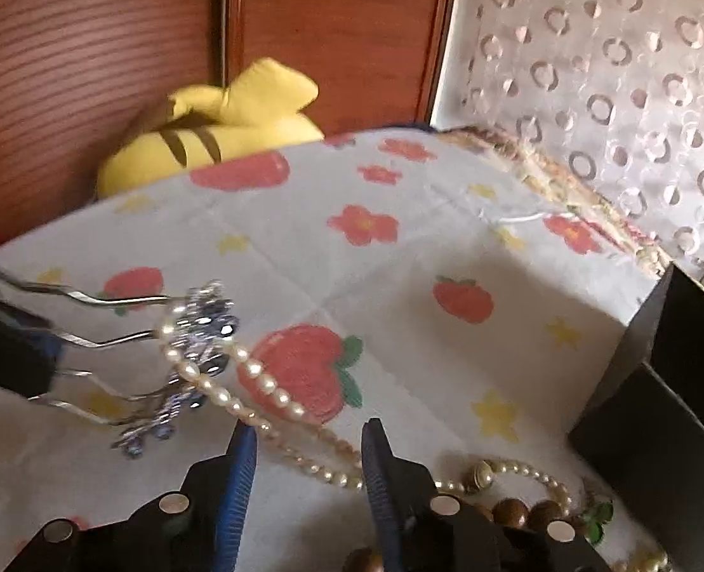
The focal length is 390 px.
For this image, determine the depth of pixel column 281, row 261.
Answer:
21 centimeters
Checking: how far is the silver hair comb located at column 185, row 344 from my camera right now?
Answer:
9 centimeters
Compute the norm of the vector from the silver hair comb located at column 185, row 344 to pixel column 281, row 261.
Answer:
12 centimeters
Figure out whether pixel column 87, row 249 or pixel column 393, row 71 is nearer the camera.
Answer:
Pixel column 87, row 249
